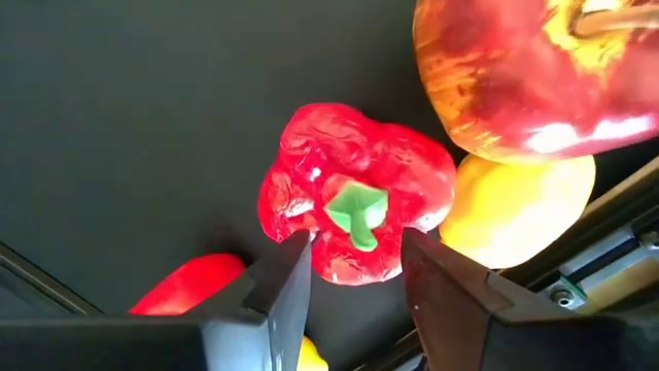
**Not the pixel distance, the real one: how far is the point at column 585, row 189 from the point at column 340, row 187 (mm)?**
Best guess: 91 mm.

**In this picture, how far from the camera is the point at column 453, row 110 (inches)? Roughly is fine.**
Maybe 4 in.

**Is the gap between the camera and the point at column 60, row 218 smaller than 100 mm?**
nope

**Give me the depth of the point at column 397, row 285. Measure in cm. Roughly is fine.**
It's roughly 21 cm from the lens.

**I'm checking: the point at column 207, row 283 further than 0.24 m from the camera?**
nope

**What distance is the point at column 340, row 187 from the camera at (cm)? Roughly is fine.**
Maybe 12 cm.

